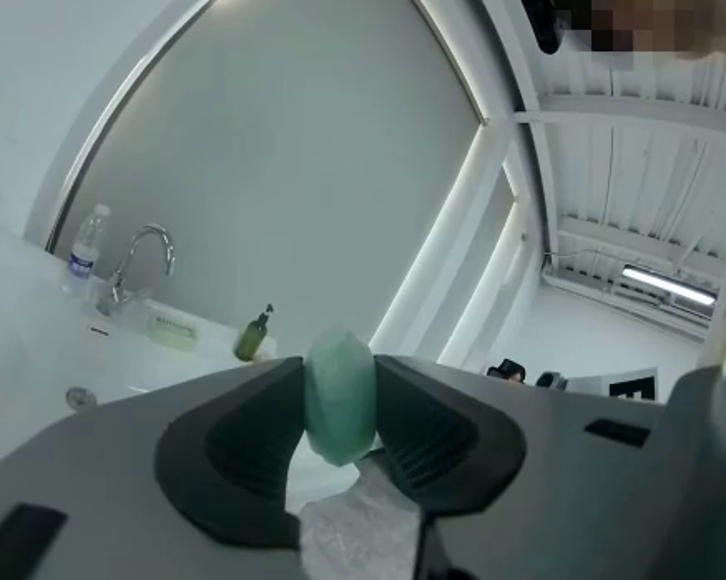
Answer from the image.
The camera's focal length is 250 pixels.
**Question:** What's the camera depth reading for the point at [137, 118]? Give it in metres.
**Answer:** 0.446 meters.

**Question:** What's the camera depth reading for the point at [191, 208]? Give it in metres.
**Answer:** 0.668 meters.

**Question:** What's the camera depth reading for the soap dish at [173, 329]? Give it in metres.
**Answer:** 0.539 meters.

